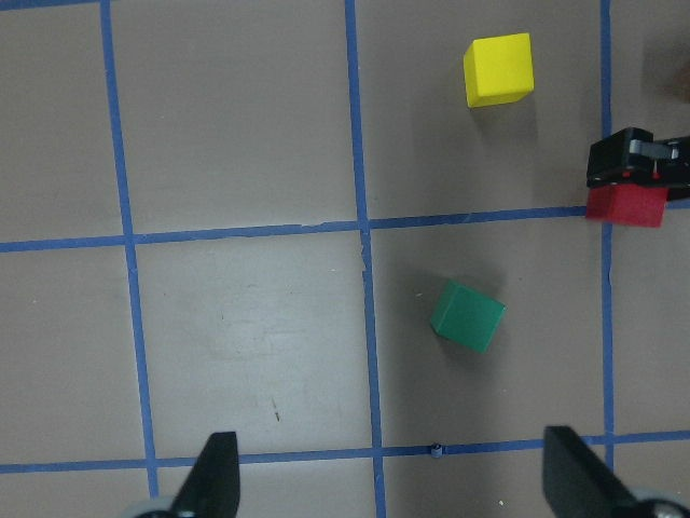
* **camera range to the spot at pixel <77, 245>:** 20 inches
* **the spot at pixel <593, 435> camera distance:** 20 inches
* **depth of the spot at pixel <471, 21>:** 19 inches
* **closer to camera (the spot at pixel <606, 163> vs the spot at pixel <33, 72>):** The spot at pixel <606, 163>
* **distance camera to the spot at pixel <248, 403>:** 21 inches
* **estimated depth of the spot at pixel <524, 99>:** 19 inches
